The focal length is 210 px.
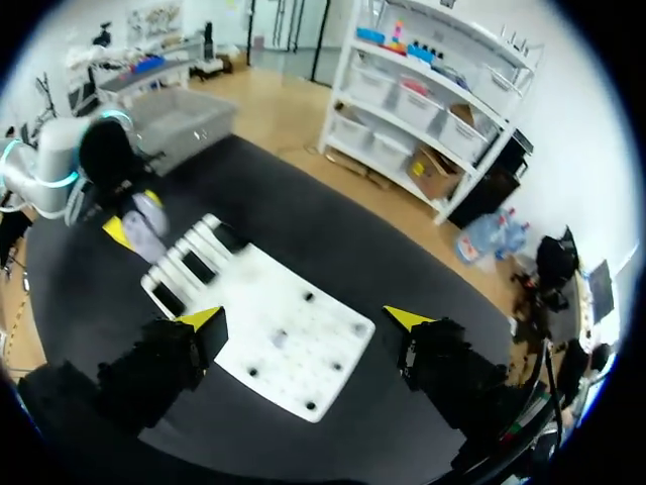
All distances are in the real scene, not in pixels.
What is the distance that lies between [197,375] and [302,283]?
22.0cm

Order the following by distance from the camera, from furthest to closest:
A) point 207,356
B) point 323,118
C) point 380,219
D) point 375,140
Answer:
point 323,118 → point 375,140 → point 380,219 → point 207,356

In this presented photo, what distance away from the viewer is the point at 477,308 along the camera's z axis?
30.6 centimetres

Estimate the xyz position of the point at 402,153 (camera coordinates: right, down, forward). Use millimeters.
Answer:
(643, -576, 1319)

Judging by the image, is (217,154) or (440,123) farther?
(440,123)

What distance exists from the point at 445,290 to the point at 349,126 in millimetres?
1407

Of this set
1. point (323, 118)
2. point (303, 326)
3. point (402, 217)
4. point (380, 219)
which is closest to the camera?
point (303, 326)

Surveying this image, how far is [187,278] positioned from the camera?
251 millimetres

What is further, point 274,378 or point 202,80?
point 202,80

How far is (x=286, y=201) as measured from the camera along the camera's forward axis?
364 mm

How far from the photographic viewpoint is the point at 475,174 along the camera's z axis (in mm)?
1055

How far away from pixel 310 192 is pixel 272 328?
0.245 meters

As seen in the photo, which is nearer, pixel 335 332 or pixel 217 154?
pixel 335 332

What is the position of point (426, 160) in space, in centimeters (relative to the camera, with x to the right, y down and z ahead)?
(81.4, -52.8, 127.4)

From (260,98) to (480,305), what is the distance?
108.86 inches

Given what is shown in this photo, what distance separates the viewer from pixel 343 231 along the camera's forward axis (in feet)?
1.145

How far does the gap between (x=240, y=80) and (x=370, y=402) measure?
11.945ft

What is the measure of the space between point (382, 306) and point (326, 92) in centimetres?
318.3

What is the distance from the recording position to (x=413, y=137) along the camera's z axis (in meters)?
1.388

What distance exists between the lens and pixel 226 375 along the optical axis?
203 mm

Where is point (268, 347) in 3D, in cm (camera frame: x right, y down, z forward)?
(-4.9, 13.4, 22.8)

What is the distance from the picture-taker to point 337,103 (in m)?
1.303

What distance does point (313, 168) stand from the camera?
158.9cm
